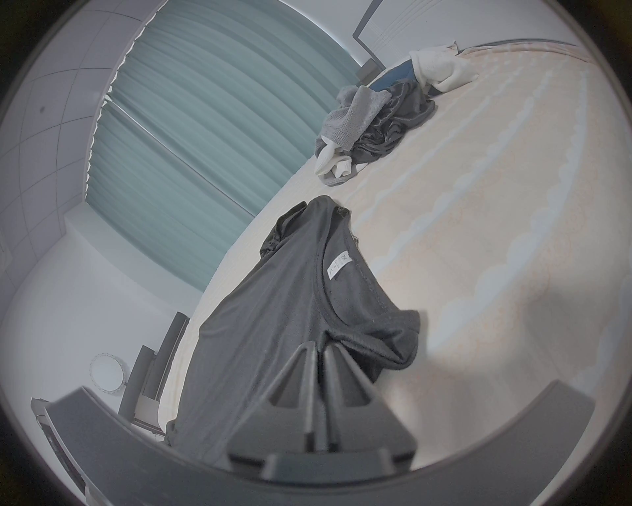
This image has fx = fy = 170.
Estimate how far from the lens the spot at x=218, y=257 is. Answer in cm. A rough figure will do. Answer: 198 centimeters.
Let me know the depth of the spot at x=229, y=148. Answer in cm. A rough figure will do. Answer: 129 centimeters.
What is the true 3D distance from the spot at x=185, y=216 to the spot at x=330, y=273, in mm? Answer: 2116 millimeters.
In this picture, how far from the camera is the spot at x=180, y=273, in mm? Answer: 2087 millimeters.
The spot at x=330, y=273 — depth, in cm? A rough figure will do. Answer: 18 centimeters.
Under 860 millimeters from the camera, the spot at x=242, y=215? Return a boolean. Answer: False
